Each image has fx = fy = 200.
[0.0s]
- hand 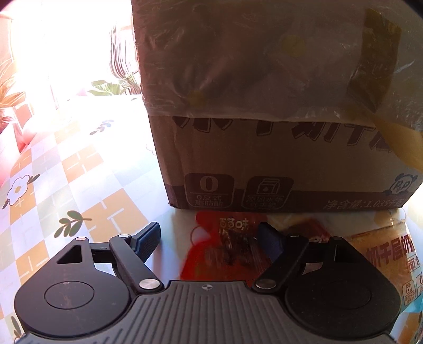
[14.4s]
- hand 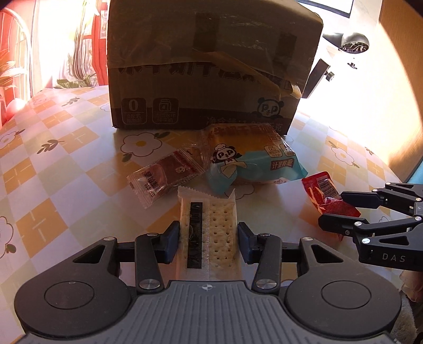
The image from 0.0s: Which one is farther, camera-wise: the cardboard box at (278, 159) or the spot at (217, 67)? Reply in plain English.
The cardboard box at (278, 159), it's more distant.

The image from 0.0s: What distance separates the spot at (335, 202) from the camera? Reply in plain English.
The depth is 152 mm.

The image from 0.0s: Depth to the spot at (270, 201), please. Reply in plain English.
About 154 mm.

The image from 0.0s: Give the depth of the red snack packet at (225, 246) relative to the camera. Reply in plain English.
Estimated at 154 mm.

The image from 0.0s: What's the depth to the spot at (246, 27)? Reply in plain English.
That's 62 mm.

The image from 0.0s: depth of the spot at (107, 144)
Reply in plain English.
The camera is 240 mm from the spot at (107, 144).

